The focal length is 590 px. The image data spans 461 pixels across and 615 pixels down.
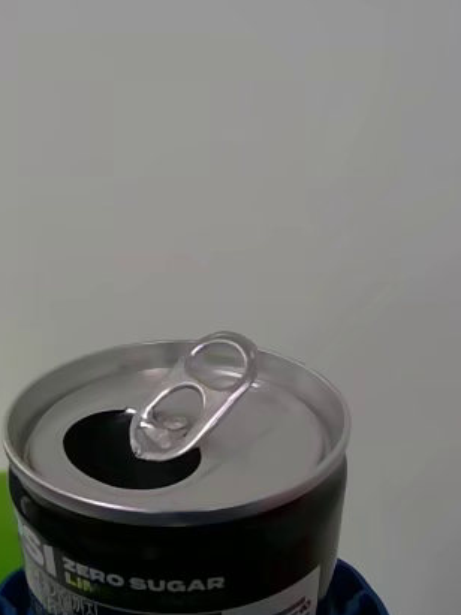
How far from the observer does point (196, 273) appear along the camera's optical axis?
1.023 ft

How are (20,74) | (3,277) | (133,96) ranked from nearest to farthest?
(133,96), (20,74), (3,277)

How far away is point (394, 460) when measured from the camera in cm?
28.8

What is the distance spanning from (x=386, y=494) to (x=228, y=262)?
142mm

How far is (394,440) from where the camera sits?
11.21 inches

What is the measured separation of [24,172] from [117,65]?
0.319 feet

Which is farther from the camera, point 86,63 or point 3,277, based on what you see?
point 3,277

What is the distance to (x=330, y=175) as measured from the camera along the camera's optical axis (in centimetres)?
26.3

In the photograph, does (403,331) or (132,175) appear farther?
(132,175)

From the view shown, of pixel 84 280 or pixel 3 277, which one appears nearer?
pixel 84 280

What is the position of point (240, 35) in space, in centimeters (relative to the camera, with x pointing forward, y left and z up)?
(26.1, -0.4, 11.4)

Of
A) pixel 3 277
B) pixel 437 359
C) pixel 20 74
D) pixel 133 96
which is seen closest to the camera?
pixel 437 359

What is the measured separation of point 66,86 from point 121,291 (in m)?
0.111

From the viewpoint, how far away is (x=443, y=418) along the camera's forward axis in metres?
0.269

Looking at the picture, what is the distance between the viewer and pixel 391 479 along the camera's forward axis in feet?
0.958

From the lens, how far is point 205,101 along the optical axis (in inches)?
10.94

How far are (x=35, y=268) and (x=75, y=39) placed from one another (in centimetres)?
14.1

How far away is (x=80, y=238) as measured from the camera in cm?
34.3

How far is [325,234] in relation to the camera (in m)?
0.271

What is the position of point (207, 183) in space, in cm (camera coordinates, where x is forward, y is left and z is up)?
(29.1, 1.2, 5.9)

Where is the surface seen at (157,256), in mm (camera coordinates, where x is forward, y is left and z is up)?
(319, 39, 27)

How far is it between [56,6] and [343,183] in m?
0.170
